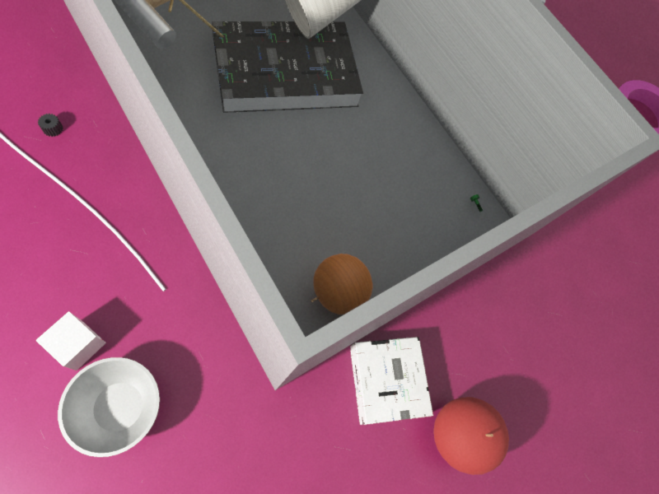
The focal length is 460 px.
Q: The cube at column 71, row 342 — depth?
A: The camera is 443 millimetres from the cube at column 71, row 342.
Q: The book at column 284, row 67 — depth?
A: The camera is 618 millimetres from the book at column 284, row 67.
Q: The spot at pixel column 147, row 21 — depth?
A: The camera is 507 millimetres from the spot at pixel column 147, row 21.
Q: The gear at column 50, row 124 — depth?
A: The camera is 545 millimetres from the gear at column 50, row 124.
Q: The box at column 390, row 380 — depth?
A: The camera is 494 millimetres from the box at column 390, row 380.
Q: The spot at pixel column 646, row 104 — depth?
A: The camera is 764 millimetres from the spot at pixel column 646, row 104.
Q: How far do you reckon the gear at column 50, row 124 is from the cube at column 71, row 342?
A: It comes to 272 millimetres.
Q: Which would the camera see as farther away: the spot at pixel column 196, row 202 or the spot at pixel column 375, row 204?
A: My answer is the spot at pixel column 375, row 204.
